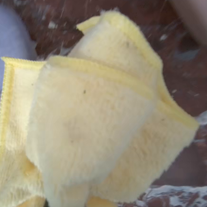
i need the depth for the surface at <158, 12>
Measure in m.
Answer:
0.150m
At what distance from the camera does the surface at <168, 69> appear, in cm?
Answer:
16.5cm
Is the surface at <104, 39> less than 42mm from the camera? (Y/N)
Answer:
N
